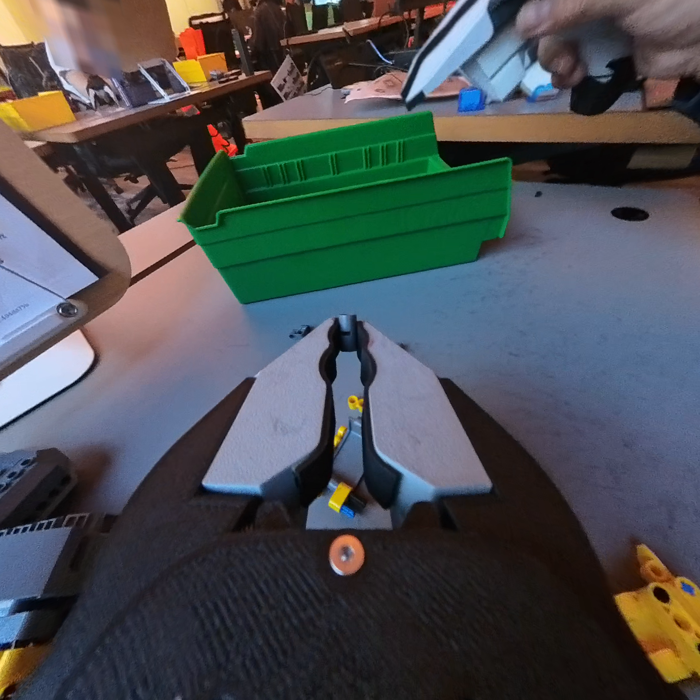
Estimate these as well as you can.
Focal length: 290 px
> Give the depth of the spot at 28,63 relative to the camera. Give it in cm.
172.1 centimeters.
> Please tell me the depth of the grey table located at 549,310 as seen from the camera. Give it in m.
0.261 meters.
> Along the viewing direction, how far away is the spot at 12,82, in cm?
176.2 centimeters.
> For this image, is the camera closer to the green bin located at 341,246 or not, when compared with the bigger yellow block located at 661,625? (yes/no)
No.
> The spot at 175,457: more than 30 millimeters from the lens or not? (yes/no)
Yes.
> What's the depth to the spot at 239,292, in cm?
30.9 centimeters.
